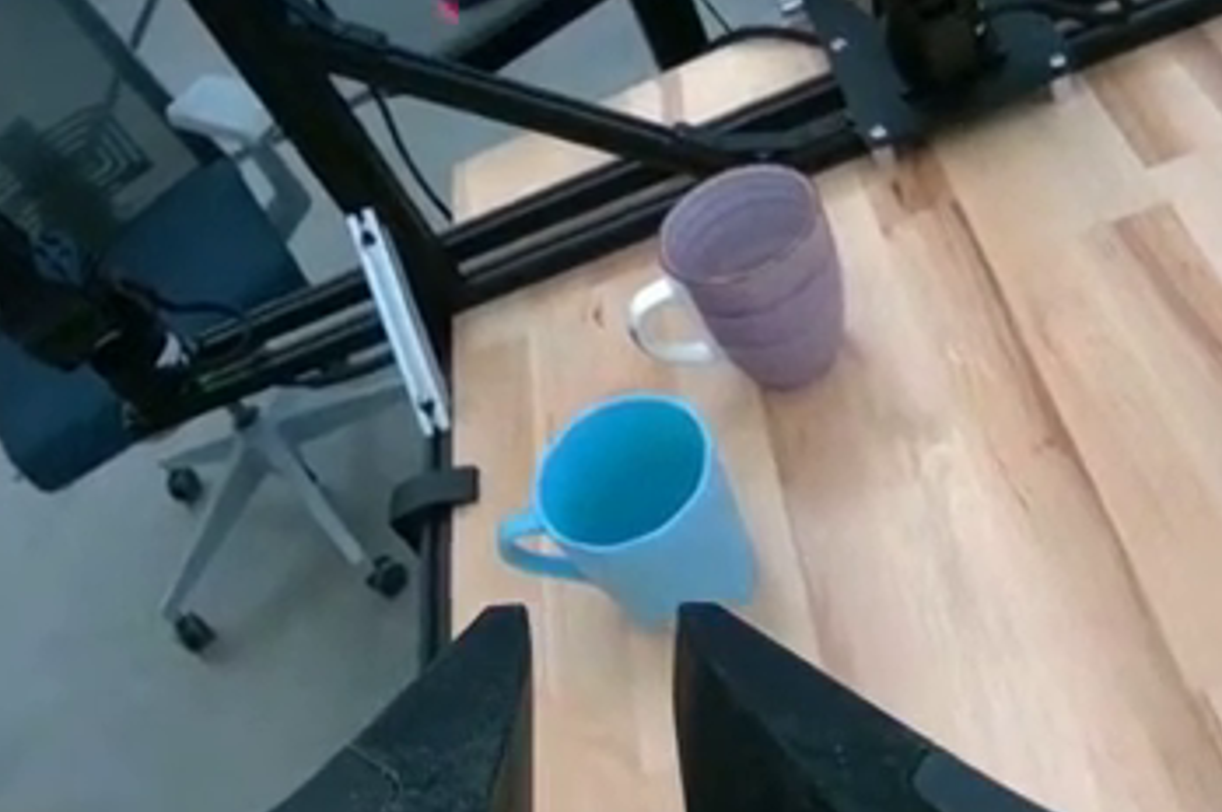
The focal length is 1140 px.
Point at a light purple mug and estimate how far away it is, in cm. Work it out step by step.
Location: (751, 264)
Endpoints: (726, 358), (776, 165)
Size in the image = sqrt((776 - 726)^2 + (358 - 165)^2) = 199 px
Actual size ≈ 10.3 cm
Distance = focal length * actual size / size in the image = 1140 * 10.3 / 199 = 59.0 cm
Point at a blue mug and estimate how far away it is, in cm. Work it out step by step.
Location: (642, 491)
Endpoints: (582, 417), (650, 623)
Size in the image = sqrt((650 - 582)^2 + (623 - 417)^2) = 217 px
Actual size ≈ 10.5 cm
Distance = focal length * actual size / size in the image = 1140 * 10.5 / 217 = 55.2 cm
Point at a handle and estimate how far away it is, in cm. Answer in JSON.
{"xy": [674, 351], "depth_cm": 62.9}
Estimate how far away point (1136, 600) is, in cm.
48.1
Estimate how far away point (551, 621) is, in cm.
61.5
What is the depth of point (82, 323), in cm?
81.7
